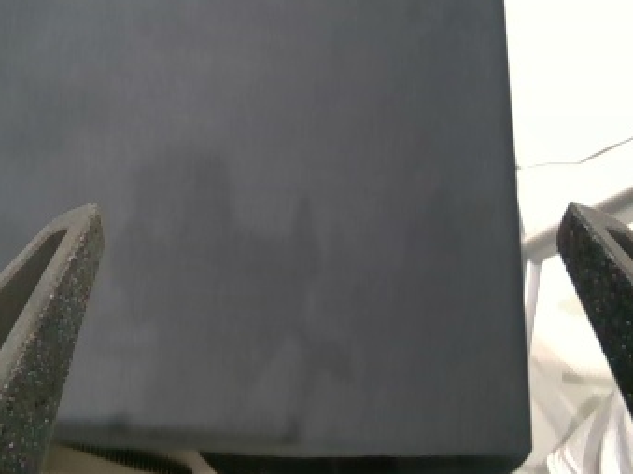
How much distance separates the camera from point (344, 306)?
40.3cm

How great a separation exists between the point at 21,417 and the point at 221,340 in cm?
29.5

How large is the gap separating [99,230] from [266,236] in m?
0.284

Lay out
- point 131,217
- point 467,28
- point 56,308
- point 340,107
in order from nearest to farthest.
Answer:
point 56,308, point 131,217, point 340,107, point 467,28

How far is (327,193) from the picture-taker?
424mm

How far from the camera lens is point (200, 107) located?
0.417 meters

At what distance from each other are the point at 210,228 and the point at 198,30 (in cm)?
15.0

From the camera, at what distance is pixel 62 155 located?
0.378 metres

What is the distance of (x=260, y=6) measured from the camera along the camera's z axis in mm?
456

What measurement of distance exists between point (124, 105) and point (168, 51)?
54 millimetres

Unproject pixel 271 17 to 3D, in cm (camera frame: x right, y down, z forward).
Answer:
(-3.4, -16.4, 45.5)

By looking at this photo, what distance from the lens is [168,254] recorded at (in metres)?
0.380

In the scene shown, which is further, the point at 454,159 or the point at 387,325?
the point at 454,159

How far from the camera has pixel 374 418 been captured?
38.7 cm

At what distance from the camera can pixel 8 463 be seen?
78mm

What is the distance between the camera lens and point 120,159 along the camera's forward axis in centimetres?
38.9

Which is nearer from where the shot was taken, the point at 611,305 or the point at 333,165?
the point at 611,305

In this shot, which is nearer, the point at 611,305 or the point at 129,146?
the point at 611,305

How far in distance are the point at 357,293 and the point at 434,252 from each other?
67 mm

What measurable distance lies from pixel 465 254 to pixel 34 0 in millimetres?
348

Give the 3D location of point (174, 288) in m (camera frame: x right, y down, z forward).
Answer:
(-0.089, 0.032, 0.374)

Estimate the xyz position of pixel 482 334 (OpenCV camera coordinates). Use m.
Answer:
(0.114, 0.068, 0.426)

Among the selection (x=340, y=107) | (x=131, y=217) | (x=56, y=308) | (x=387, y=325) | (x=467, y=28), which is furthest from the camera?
(x=467, y=28)
